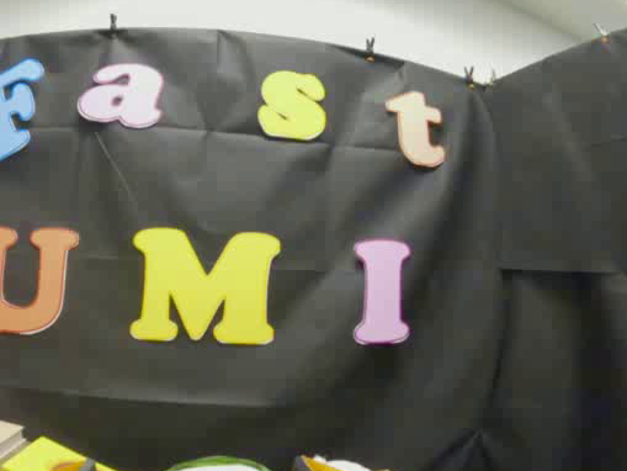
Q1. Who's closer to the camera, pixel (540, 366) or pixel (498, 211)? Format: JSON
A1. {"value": "pixel (540, 366)"}

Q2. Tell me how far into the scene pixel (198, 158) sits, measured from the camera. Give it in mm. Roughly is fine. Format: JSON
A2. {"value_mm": 947}

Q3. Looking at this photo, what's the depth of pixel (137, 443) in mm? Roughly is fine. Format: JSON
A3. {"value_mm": 762}

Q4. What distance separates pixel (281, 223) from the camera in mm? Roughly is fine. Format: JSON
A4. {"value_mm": 976}

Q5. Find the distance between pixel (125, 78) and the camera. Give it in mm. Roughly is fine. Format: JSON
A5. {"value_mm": 940}

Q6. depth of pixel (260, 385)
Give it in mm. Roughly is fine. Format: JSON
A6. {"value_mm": 883}

